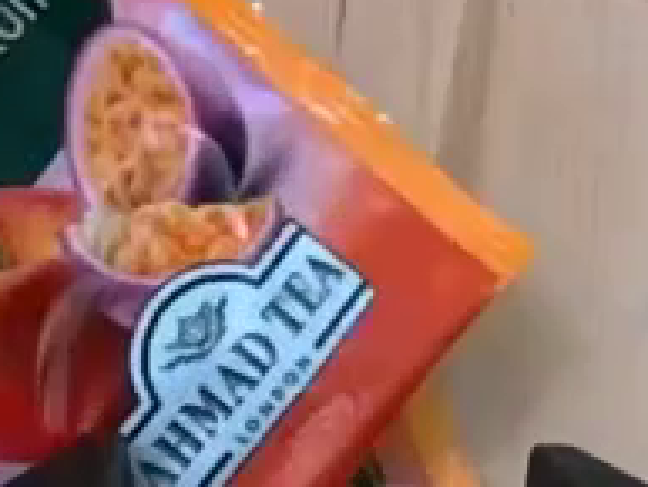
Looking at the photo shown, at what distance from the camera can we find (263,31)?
0.117 m

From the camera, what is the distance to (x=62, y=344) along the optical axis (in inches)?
4.04

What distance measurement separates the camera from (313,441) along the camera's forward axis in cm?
10.8

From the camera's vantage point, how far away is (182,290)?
0.107 metres

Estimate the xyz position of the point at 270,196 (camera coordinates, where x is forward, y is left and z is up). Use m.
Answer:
(0.112, 0.006, 0.005)

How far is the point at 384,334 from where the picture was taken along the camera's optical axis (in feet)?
0.369

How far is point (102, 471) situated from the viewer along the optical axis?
9.4cm

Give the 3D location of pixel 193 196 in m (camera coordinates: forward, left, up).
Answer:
(0.109, 0.013, 0.005)

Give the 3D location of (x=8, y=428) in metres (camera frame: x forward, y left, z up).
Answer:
(0.100, 0.030, -0.017)

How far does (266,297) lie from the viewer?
0.360 ft

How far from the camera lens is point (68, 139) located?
0.350 feet

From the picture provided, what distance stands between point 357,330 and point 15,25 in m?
0.046

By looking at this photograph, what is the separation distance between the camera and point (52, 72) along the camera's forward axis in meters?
0.108
